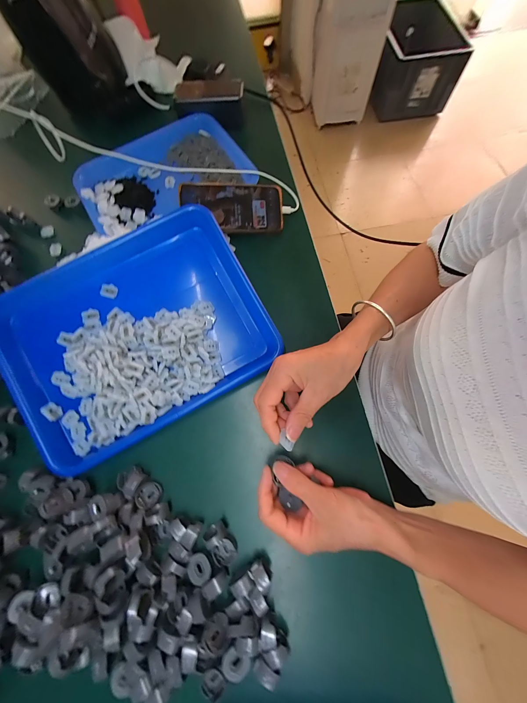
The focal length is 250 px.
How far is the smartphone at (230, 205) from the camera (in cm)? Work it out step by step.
Edges: (180, 205), (282, 209)
Physical size across the view ≈ 16.8 cm
Size in the image = sqrt((282 - 180)^2 + (209 - 205)^2) = 102 px
Distance = focal length * physical size / size in the image = 250 * 16.8 / 102 = 41.2 cm
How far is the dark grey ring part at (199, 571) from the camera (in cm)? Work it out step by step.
Edges: (199, 552), (199, 587)
Physical size across the view ≈ 3.9 cm
Size in the image = 587 - 552 = 35 px
Distance = focal length * physical size / size in the image = 250 * 3.9 / 35 = 27.9 cm
